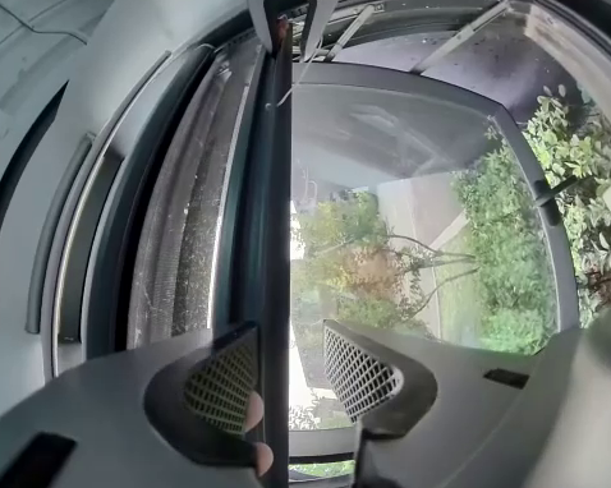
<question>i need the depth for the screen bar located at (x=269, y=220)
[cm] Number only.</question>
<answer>12.6</answer>
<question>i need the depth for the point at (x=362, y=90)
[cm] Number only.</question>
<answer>38.3</answer>
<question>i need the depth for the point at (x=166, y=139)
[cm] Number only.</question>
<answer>20.4</answer>
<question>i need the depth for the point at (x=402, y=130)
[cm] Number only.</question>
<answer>50.0</answer>
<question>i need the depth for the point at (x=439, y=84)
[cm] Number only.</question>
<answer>34.5</answer>
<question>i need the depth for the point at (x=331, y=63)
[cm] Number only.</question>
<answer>32.7</answer>
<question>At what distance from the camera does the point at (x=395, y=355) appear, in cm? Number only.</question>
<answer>7.0</answer>
